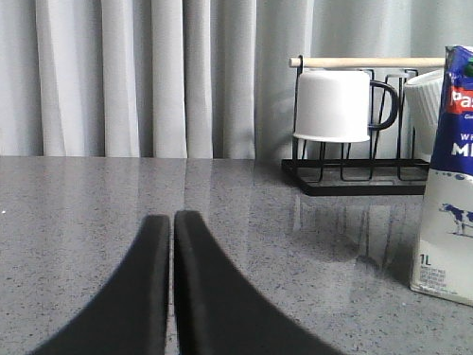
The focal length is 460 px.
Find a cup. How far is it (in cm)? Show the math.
Location: (334, 97)
Endpoints: (297, 103), (397, 110)
Size in pixels = sqrt((397 - 297)**2 + (110 - 103)**2) = 100 px
Physical size ~ 12.8 cm
Distance = focal length * physical size / size in pixels = 460 * 12.8 / 100 = 58.9 cm
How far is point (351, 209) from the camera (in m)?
0.57
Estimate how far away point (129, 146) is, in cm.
80.1
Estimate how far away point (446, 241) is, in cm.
36.6
